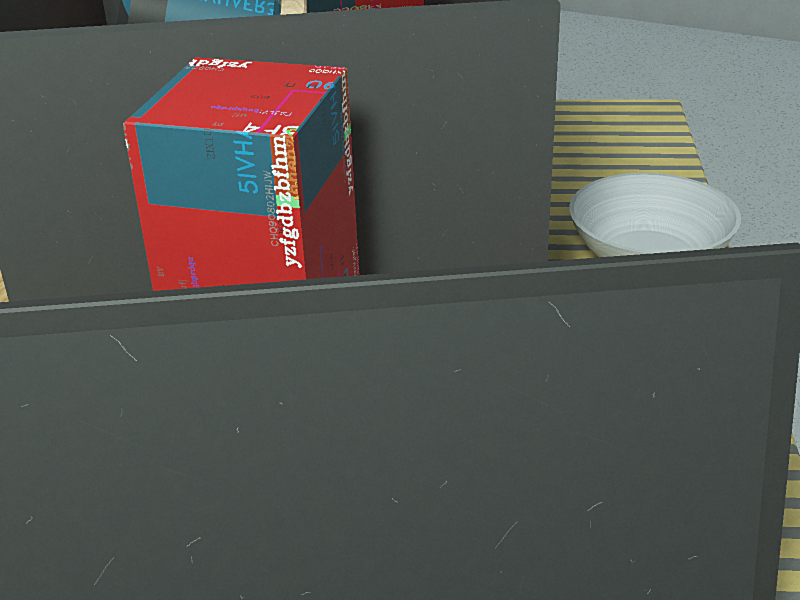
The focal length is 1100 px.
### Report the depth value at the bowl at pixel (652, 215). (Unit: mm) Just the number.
788

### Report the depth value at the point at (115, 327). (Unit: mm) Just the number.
347

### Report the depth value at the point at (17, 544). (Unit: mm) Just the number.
372

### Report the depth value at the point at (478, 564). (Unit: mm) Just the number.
391

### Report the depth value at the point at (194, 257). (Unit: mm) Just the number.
489

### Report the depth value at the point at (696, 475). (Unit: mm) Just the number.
385

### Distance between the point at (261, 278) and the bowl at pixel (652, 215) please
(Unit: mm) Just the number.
390

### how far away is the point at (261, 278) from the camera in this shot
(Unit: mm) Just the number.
486

